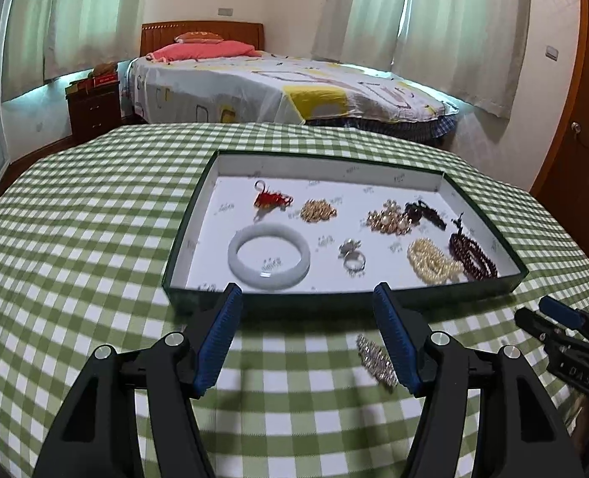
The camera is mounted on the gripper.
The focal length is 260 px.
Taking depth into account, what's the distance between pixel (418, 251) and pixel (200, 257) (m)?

The distance is about 0.204 meters.

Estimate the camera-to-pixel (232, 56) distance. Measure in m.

1.740 meters from the camera.

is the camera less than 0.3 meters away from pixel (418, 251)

Yes

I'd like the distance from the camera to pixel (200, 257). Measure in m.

About 0.212 meters.

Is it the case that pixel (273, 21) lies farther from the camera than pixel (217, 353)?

Yes

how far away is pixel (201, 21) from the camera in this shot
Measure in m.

About 1.706 meters from the camera.

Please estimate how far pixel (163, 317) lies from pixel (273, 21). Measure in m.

Estimated: 3.030 meters.

